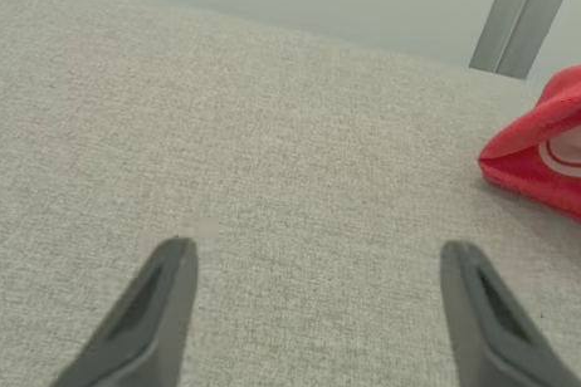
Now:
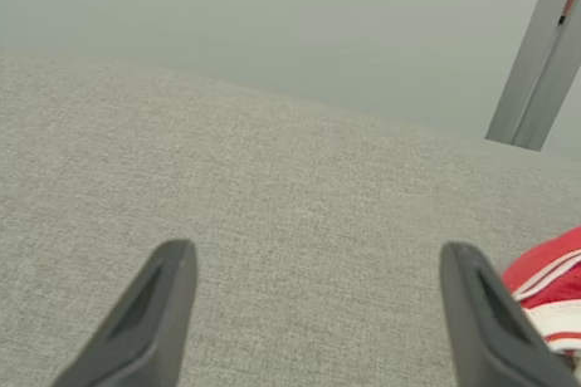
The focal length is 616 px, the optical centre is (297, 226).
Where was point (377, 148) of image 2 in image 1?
[352, 73]
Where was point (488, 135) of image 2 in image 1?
[470, 67]
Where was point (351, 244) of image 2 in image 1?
[322, 172]
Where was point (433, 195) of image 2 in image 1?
[411, 121]
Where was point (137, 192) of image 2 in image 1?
[87, 119]
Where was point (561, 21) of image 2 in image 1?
out of view
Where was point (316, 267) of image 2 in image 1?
[284, 196]
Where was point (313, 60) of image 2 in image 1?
out of view
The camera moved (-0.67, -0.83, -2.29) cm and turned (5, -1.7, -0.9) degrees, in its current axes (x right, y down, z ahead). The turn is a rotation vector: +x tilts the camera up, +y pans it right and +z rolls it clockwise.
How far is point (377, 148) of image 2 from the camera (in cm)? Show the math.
Same point in image 1: (352, 73)
Lens distortion: small
With the camera's turn undone = (352, 73) rotated by (-5, 1.7, 0.9) degrees = (371, 130)
Disparity in y = 130 - 148 = -18 px
Pixels from centre = 130 - 226 = -96 px
Depth = (focal length * move down - pixels from centre * move ahead) / disparity = (616 * (-0.83) - (-96) * (-2.29)) / (-18) = (-511.28 - 219.84) / (-18) = -731.12 / (-18) = 40.6 cm
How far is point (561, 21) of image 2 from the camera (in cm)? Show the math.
Same point in image 1: out of view, so can't triangulate
Depth ~ 69.8 cm
